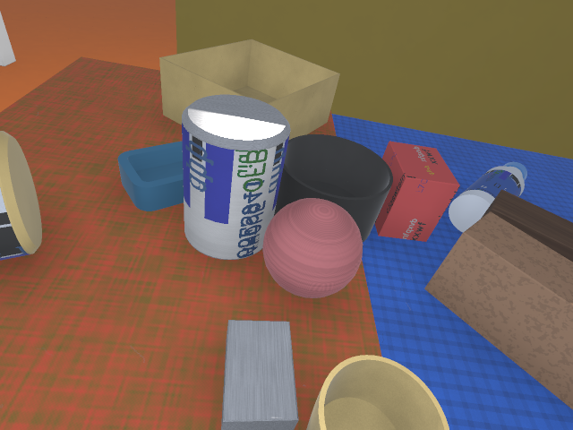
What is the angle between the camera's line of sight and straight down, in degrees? about 50°
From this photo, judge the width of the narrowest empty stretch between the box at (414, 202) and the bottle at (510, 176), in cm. about 3 cm
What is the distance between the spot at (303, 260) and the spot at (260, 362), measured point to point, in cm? about 7 cm
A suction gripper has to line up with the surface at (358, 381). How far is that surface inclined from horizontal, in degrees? about 86°
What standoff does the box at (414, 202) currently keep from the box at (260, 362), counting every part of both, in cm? about 15 cm
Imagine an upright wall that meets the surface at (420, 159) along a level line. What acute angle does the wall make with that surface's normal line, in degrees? about 0°
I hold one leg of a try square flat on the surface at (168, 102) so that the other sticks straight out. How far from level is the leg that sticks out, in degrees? about 0°
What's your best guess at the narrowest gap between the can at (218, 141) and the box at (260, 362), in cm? about 7 cm
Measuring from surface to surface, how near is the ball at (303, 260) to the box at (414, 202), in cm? about 7 cm
